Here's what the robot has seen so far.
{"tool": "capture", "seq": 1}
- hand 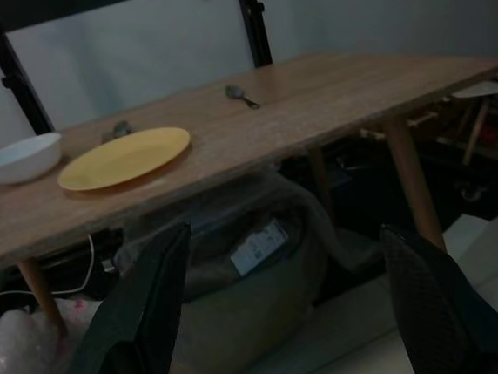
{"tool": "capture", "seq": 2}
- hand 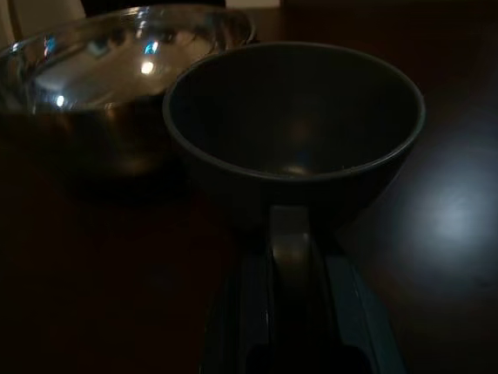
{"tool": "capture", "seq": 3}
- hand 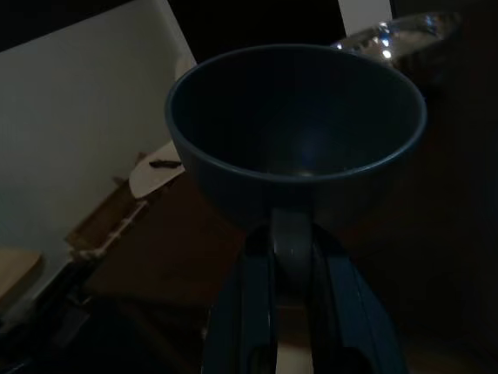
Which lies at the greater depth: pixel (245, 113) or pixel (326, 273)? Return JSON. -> {"estimate": "pixel (245, 113)"}
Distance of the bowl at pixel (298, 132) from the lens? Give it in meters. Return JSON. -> {"estimate_m": 0.181}
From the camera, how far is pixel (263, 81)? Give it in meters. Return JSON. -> {"estimate_m": 0.166}
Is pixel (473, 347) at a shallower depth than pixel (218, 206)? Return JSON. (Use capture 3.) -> {"estimate": false}
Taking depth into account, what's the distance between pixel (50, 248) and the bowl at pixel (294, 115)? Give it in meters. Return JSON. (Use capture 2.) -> {"estimate_m": 0.156}
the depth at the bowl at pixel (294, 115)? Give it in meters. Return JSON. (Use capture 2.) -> {"estimate_m": 0.183}
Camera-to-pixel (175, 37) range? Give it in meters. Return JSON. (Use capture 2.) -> {"estimate_m": 0.285}
